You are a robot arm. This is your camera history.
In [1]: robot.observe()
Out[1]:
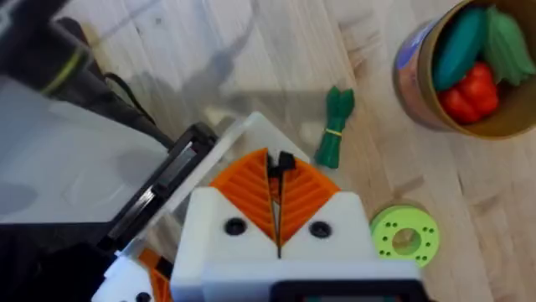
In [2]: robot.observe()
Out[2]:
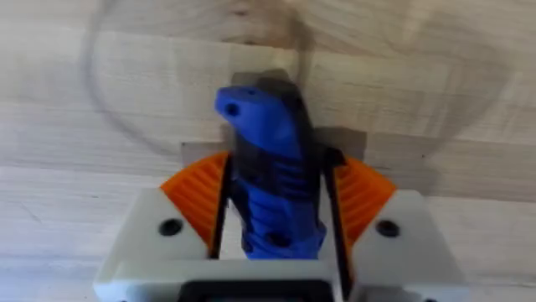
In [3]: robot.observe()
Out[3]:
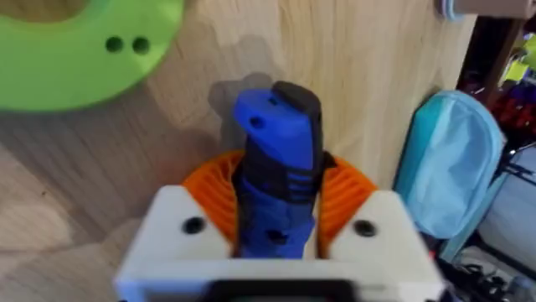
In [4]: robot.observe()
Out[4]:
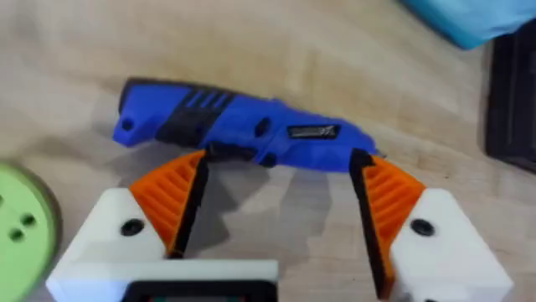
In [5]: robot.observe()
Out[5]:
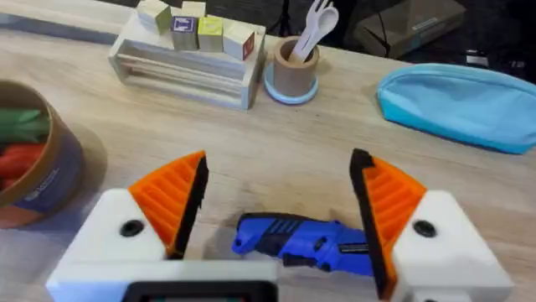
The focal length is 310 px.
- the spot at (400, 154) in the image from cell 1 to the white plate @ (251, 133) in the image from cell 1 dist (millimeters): 261
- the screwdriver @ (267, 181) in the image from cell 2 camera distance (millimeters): 178
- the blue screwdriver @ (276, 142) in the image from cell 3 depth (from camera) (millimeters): 154
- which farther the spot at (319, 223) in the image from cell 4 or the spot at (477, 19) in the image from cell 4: spot at (477, 19) in the image from cell 4
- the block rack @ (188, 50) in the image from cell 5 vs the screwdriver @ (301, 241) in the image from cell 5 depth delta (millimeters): 91
